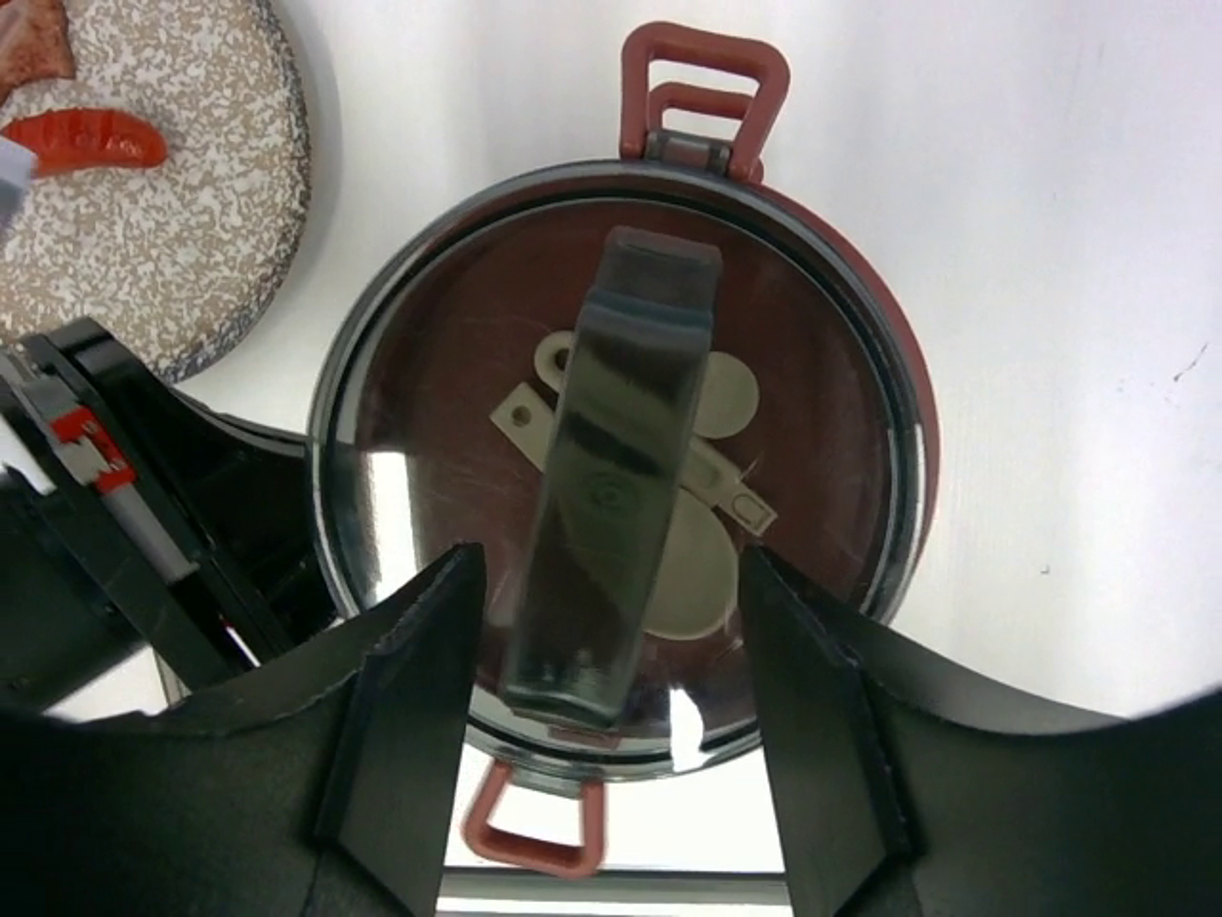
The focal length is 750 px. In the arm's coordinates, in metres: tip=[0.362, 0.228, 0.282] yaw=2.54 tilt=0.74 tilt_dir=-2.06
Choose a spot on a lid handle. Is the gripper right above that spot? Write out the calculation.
Lid handle: at (642, 342)
Spot straight below the gripper: (609, 564)
Error right in the image ≈ 0.007 m
Error up in the image ≈ 0.044 m
Image right, in the arm's axes = (cos(yaw), sin(yaw)) = (cos(2.54), sin(2.54)) = (-0.824, 0.566)
Image up, in the arm's axes = (-sin(yaw), cos(yaw)) = (-0.566, -0.824)
Move = error right × image right + error up × image up = 0.007 × (-0.824, 0.566) + 0.044 × (-0.566, -0.824) = (-0.031, -0.032) m
Target = tip + move = (0.362, 0.228) + (-0.031, -0.032) = (0.331, 0.196) m
Distance to move = √((-0.031)² + (-0.032)²) = 0.045 m
Lined up (within 0.02 m)? 0.045 ≥ 0.02, so no
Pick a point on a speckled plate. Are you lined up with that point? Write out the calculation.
Speckled plate: at (172, 253)
Spot straight below the gripper: (609, 564)
Error right in the image ≈ -0.272 m
Error up in the image ≈ 0.103 m
Image right, in the arm's axes = (cos(yaw), sin(yaw)) = (cos(2.54), sin(2.54)) = (-0.824, 0.566)
Image up, in the arm's axes = (-sin(yaw), cos(yaw)) = (-0.566, -0.824)
Move = error right × image right + error up × image up = -0.272 × (-0.824, 0.566) + 0.103 × (-0.566, -0.824) = (0.166, -0.239) m
Target = tip + move = (0.362, 0.228) + (0.166, -0.239) = (0.528, -0.011) m
Distance to move = √(0.166² + (-0.239)²) = 0.291 m
Lined up (within 0.02 m)? 0.291 ≥ 0.02, so no
